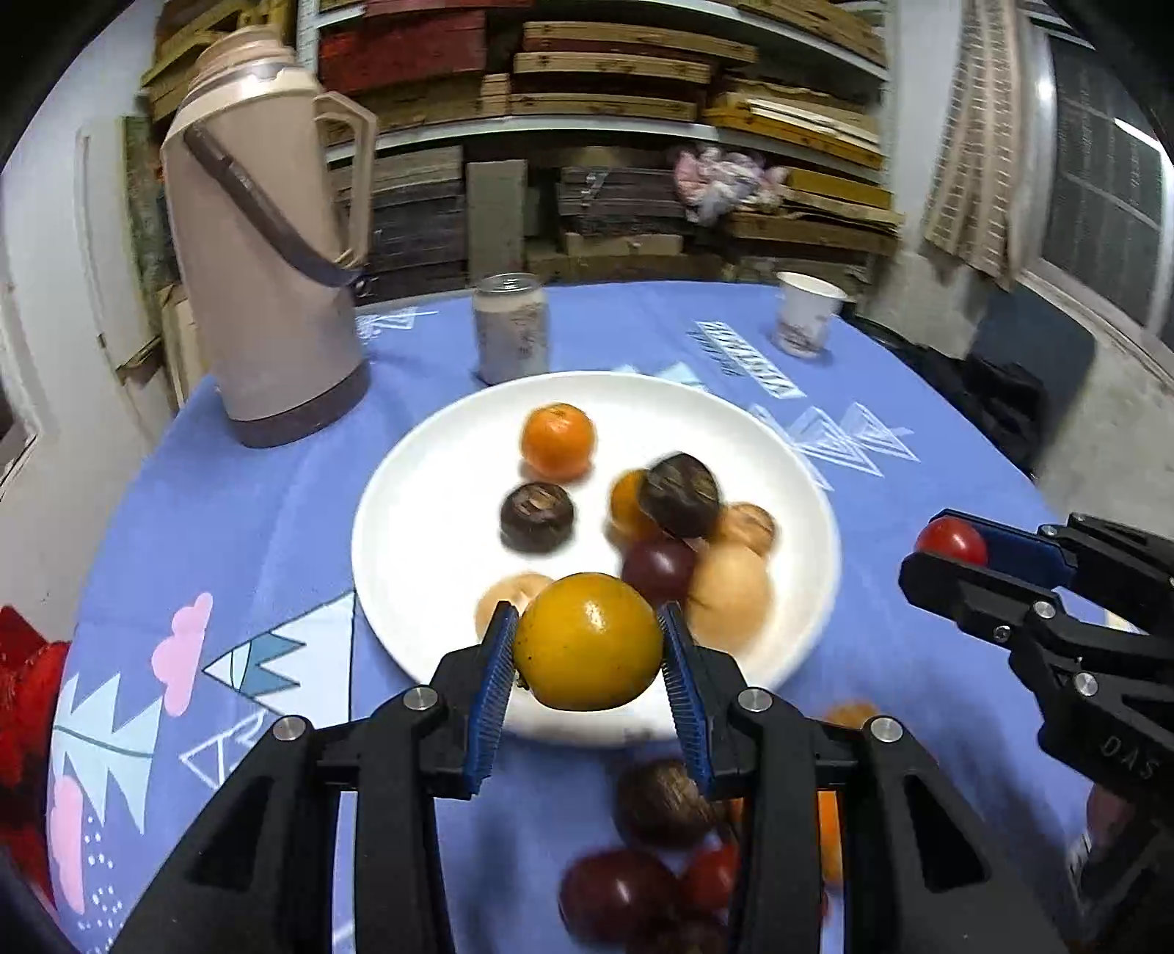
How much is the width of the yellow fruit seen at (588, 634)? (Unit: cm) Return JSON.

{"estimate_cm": 3.6}

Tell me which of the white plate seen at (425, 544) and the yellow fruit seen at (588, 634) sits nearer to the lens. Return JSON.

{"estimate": "yellow fruit"}

